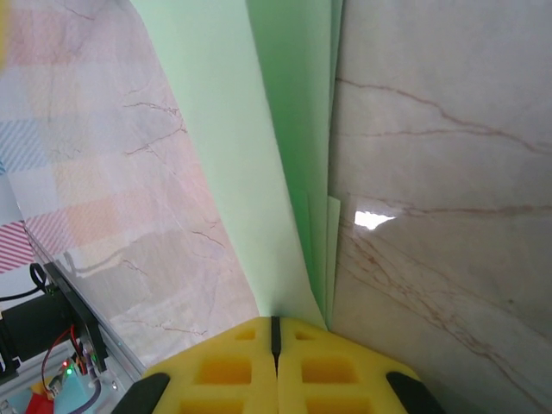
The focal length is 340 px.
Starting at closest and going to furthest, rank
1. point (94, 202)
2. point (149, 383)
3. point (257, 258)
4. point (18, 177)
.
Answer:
point (149, 383) → point (257, 258) → point (94, 202) → point (18, 177)

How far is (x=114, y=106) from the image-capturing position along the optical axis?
134 millimetres

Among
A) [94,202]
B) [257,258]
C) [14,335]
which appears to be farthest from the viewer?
[14,335]

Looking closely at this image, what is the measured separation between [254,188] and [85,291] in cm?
31.6

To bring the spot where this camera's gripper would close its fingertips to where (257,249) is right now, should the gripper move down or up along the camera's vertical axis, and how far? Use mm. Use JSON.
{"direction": "up", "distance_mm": 24}

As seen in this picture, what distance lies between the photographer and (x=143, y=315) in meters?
0.199

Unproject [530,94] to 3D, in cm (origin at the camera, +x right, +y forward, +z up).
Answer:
(3.1, 4.0, 1.4)

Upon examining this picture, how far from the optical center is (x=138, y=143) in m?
0.128

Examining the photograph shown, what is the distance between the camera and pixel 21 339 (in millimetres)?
357

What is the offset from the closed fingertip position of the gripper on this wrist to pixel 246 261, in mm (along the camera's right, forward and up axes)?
(-9, 0, 20)

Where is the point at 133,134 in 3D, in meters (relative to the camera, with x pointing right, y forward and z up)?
(-0.053, 0.129, 0.028)

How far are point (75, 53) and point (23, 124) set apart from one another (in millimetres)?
199

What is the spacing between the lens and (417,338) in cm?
6.3

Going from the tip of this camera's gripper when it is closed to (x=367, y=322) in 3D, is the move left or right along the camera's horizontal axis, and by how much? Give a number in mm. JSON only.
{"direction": "right", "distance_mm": 19}

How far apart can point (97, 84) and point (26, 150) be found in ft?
0.827

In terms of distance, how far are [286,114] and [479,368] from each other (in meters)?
0.056

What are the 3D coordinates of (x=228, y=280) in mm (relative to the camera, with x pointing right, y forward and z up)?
(-14, 109, -23)

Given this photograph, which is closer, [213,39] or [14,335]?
[213,39]

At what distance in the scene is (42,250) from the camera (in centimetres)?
50.4

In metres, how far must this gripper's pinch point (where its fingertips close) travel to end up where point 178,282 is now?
0.065

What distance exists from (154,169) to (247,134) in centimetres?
6.1

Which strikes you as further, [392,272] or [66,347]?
[66,347]

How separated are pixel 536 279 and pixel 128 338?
26.7cm

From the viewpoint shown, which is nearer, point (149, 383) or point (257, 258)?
point (149, 383)

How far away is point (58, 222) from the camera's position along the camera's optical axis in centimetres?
32.1

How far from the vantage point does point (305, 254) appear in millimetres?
75

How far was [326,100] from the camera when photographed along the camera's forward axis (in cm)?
6.0
